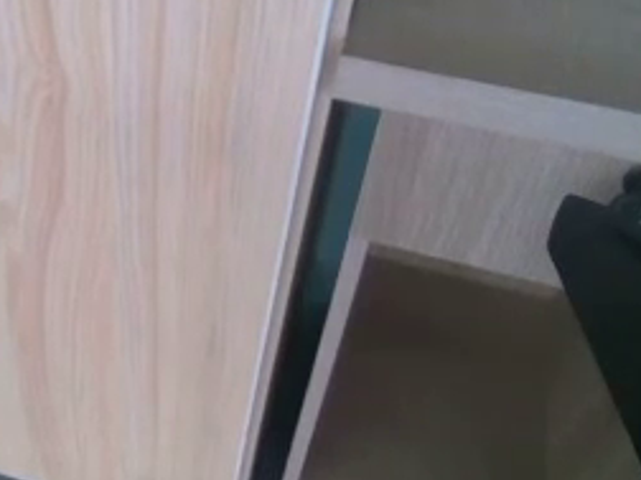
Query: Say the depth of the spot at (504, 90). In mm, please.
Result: 466 millimetres
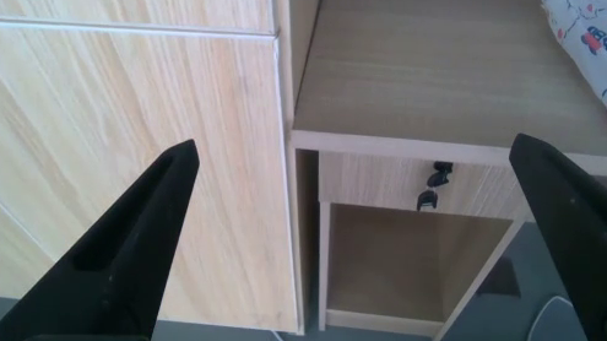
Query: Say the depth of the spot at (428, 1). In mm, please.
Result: 616 millimetres
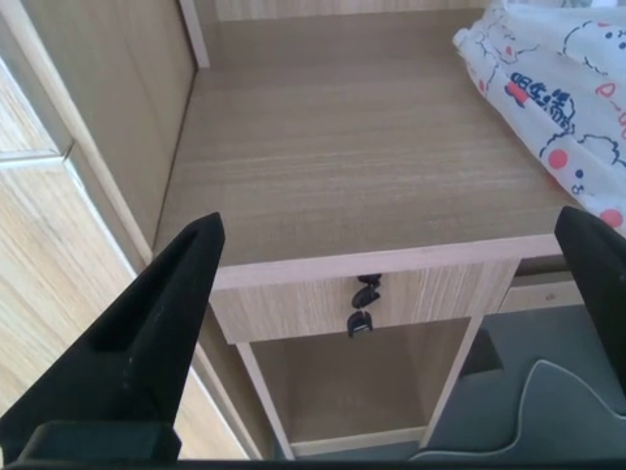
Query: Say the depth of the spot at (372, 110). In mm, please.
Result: 476 millimetres
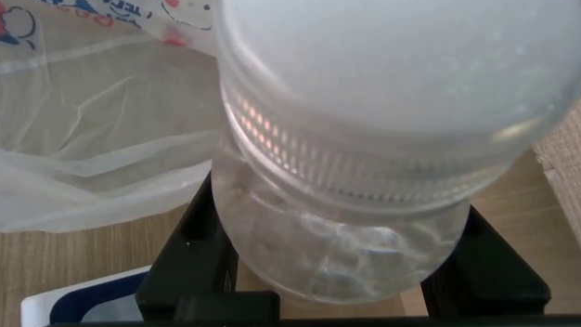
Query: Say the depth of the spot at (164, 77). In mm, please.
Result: 309 millimetres
